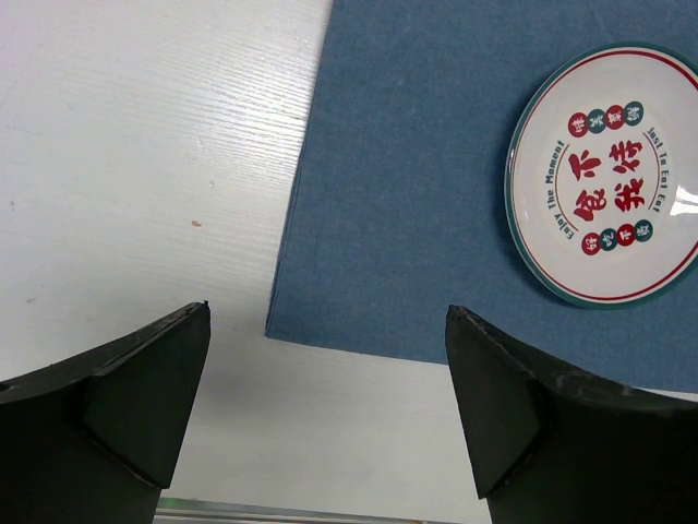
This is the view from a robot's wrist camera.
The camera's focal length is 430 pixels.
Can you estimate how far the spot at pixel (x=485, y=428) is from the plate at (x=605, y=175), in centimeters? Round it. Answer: About 31 cm
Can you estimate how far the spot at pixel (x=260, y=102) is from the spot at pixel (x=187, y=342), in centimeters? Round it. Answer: About 21 cm
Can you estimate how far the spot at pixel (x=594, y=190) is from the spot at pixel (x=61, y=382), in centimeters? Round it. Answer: About 37 cm
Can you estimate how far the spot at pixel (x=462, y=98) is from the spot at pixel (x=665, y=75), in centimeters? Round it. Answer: About 16 cm
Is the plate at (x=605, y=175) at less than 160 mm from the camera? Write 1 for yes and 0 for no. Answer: 0
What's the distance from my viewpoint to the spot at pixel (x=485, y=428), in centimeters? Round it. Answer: About 11 cm
